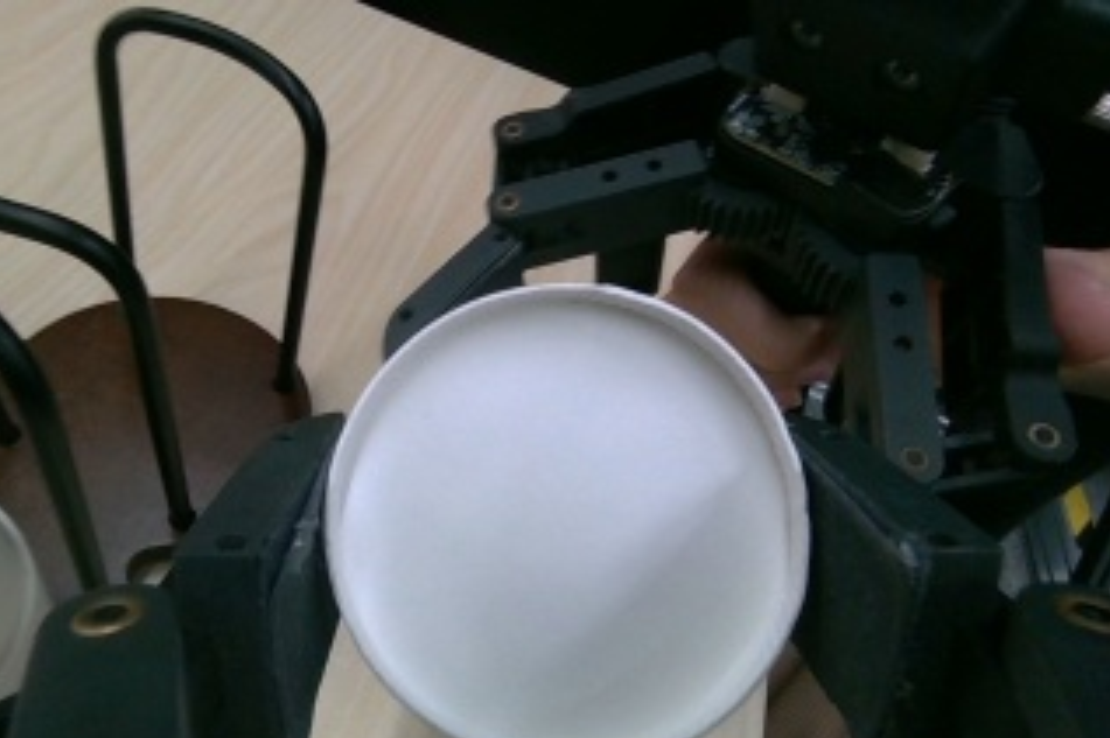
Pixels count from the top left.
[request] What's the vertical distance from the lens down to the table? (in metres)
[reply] 0.239
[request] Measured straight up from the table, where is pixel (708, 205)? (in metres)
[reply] 0.149
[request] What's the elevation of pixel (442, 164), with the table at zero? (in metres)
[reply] 0.000
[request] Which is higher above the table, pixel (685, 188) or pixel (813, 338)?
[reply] pixel (685, 188)
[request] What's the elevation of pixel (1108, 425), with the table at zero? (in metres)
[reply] 0.015
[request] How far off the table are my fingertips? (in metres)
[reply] 0.149
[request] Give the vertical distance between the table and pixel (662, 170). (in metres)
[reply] 0.152
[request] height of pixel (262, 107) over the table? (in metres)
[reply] 0.000
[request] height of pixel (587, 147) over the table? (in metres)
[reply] 0.144
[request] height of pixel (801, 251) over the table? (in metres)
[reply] 0.151
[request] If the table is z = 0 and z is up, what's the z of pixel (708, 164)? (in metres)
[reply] 0.155
